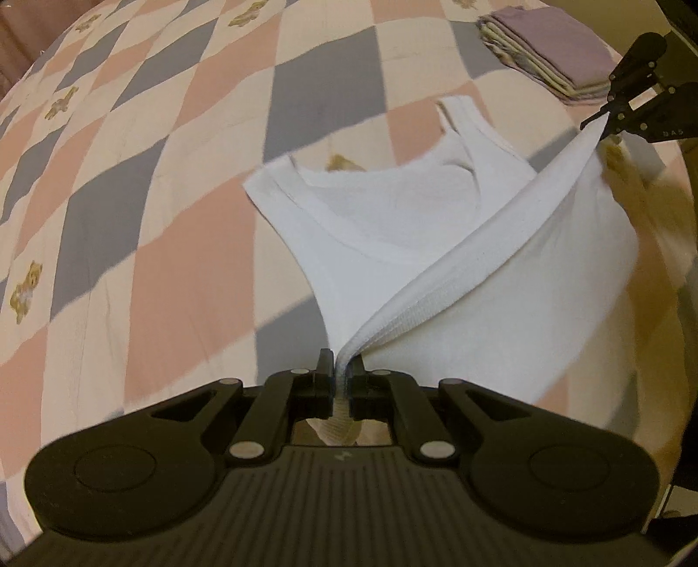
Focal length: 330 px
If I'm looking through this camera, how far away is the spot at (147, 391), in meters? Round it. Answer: 0.21 meters from the camera.
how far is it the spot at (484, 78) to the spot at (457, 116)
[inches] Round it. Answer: Straight line: 4 inches.
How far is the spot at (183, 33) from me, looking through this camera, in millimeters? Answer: Somewhere near 367 millimeters.
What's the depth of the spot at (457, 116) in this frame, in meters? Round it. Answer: Around 0.29 meters.
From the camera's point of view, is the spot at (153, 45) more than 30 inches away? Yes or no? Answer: no
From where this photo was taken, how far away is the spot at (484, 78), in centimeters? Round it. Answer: The camera is 31 centimeters from the spot at (484, 78).
